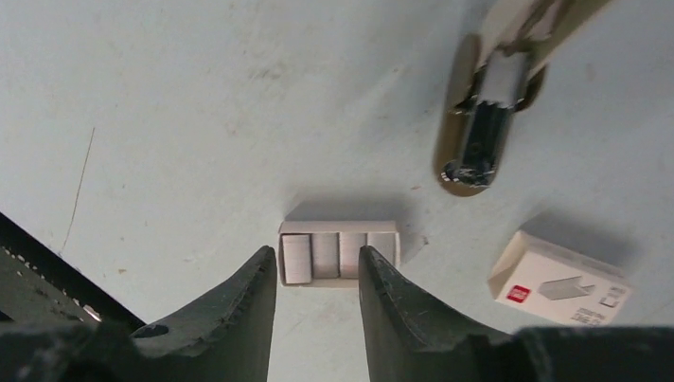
* **greater camera distance (the beige stapler located at (x=488, y=118), the spot at (x=79, y=211)):** The spot at (x=79, y=211)
* **depth of the spot at (x=334, y=156):** 18.6 centimeters
* **distance camera to the white printed staple box located at (x=559, y=280):** 18.5 centimeters
* **camera depth of the spot at (x=556, y=9):** 12.3 centimeters
* **the spot at (x=297, y=337) depth (from camera):** 22.0 centimeters
* **camera-to-spot at (x=438, y=208) distance:** 19.3 centimeters
* **3D distance between the white printed staple box located at (x=559, y=280) and the beige stapler located at (x=488, y=118):** 8.3 centimeters
